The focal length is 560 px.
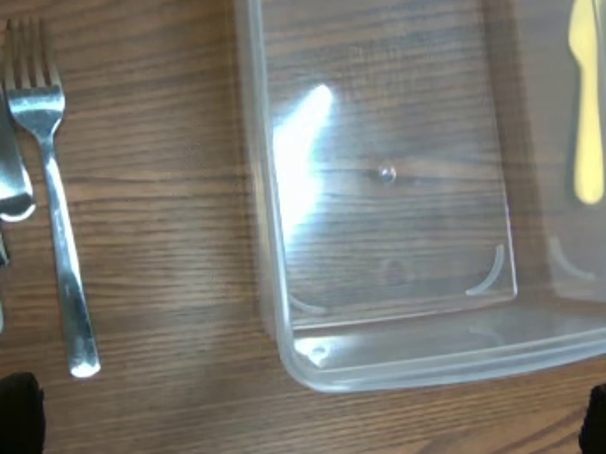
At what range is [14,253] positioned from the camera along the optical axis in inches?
10.70

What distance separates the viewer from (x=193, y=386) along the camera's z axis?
0.288 m

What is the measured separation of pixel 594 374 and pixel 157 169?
11.68 inches

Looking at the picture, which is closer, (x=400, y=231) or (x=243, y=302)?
(x=243, y=302)

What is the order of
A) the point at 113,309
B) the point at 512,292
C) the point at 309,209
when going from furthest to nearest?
1. the point at 512,292
2. the point at 309,209
3. the point at 113,309

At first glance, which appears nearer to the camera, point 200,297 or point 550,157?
point 200,297

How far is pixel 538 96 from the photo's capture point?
351 millimetres

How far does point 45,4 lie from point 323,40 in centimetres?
15.1

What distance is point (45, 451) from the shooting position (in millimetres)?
268

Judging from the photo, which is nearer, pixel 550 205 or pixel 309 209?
pixel 309 209

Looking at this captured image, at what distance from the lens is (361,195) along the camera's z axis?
0.320 metres

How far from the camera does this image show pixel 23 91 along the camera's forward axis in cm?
27.4

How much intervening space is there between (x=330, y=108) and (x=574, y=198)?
150 mm

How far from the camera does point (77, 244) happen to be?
0.917 ft

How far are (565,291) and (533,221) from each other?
1.92 inches

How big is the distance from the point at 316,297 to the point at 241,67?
135 millimetres

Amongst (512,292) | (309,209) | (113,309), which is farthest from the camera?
(512,292)

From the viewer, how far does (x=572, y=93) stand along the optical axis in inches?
11.95

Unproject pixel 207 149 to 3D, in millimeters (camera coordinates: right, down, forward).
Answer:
(-52, -42, 300)

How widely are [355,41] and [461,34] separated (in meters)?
0.074

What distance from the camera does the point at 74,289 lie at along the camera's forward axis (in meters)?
0.275

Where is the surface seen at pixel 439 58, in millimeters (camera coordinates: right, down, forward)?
(86, -106, 342)

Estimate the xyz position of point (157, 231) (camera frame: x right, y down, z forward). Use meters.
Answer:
(-0.075, 0.002, 0.290)
